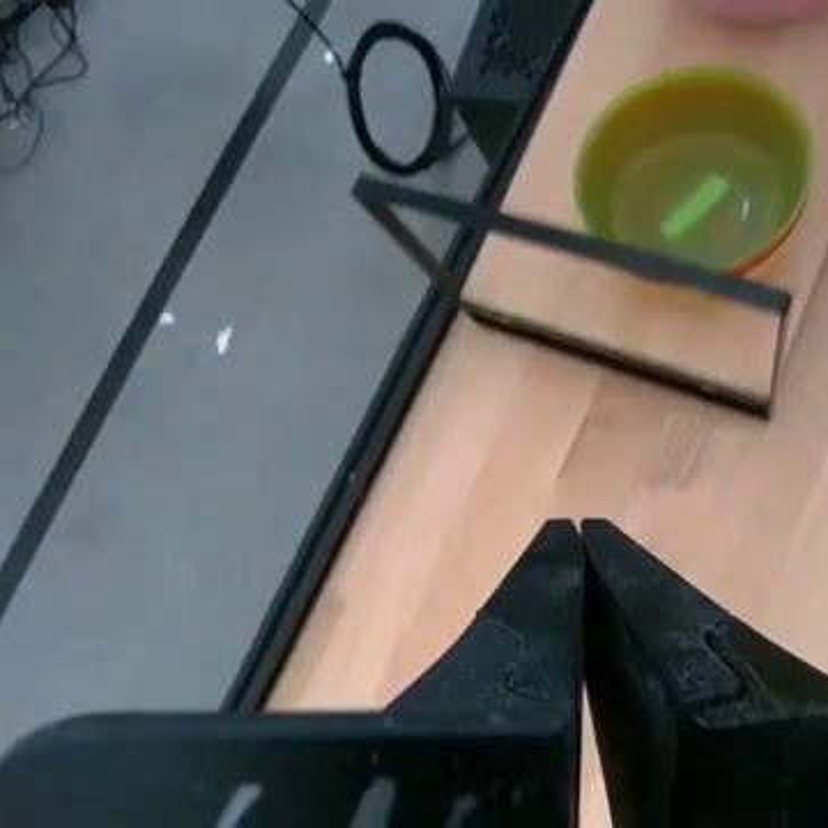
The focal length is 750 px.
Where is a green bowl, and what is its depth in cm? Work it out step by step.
Position in the image: (693, 171)
Endpoints: (591, 131), (808, 192)
Size in pixels = sqrt((808 - 591)**2 + (192 - 131)**2) = 225 px
Real size ~ 11.8 cm
Distance from the camera = focal length * real size / size in pixels = 750 * 11.8 / 225 = 39.3 cm
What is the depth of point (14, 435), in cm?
167.8
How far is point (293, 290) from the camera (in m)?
1.577
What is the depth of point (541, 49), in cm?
85.9
